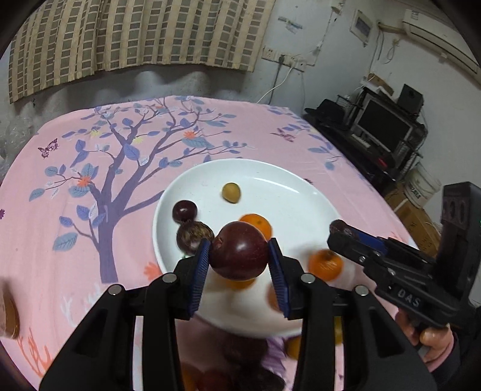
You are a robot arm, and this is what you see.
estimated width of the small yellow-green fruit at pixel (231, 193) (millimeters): 27
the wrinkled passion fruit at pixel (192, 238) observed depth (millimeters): 182
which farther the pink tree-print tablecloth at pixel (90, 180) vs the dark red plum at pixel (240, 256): pink tree-print tablecloth
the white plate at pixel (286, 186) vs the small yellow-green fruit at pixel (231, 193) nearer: small yellow-green fruit
